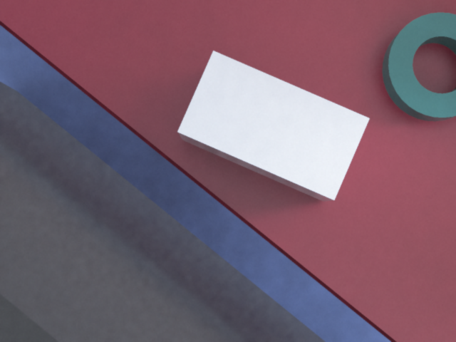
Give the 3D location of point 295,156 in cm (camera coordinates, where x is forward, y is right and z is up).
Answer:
(43.4, 3.5, 0.8)

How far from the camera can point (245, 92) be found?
0.435m

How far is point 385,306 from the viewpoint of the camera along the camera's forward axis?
0.479m

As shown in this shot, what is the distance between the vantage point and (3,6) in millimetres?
488

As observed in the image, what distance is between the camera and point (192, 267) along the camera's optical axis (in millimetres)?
710

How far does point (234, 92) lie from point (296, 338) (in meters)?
0.463

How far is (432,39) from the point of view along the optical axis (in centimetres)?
47.5

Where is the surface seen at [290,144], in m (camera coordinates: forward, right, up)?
(0.434, 0.032, 0.013)

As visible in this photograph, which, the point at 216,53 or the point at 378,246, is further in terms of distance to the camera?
the point at 378,246

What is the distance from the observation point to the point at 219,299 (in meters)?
0.635

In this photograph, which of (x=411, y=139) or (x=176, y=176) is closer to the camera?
(x=411, y=139)

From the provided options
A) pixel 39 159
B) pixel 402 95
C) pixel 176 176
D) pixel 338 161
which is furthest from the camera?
pixel 176 176

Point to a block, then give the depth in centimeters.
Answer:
(272,127), 43.5 centimeters

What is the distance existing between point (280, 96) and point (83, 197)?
8.28 inches

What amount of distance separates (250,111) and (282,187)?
65mm

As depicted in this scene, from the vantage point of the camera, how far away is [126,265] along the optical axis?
0.446 m

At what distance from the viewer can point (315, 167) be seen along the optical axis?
43.3 cm
